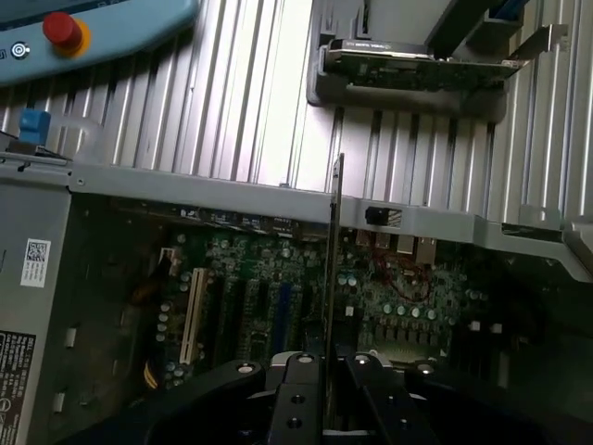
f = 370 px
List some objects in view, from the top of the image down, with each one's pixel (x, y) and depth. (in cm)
black plastic holder: [331, 19]; 35.7 cm
blue emergency stop controller: [39, 38]; 34.4 cm
blue plastic clip: [34, 124]; 20.7 cm
green computer motherboard: [228, 294]; 34.2 cm

